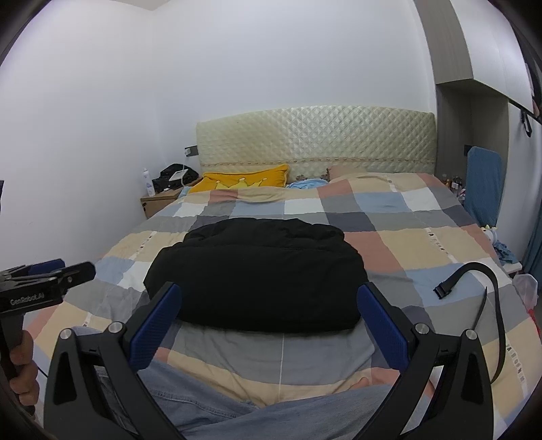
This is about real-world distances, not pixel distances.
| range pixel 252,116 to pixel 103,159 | 42.6 inches |
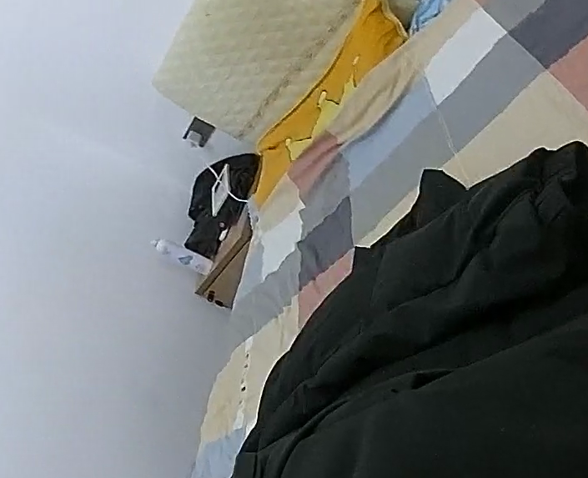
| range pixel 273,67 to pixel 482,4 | 28.0 inches |
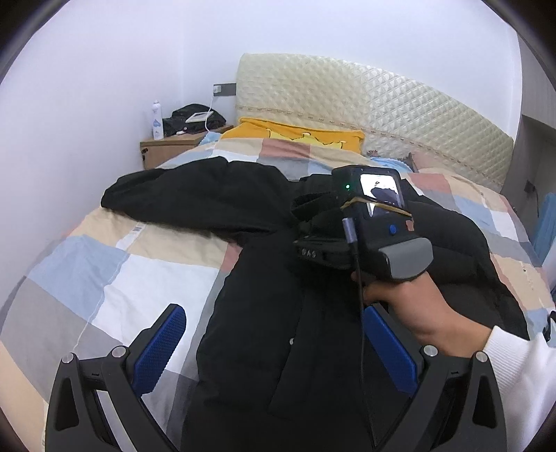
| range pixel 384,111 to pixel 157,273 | 43.9 inches |
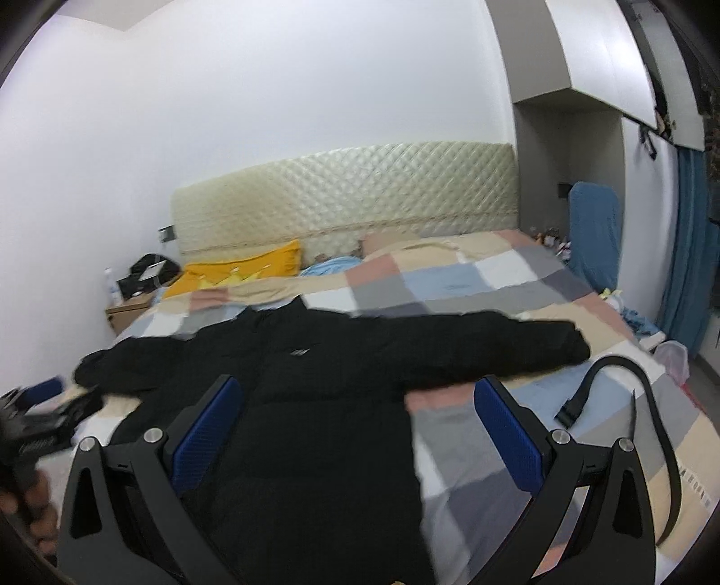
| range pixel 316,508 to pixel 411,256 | 33.0 inches |
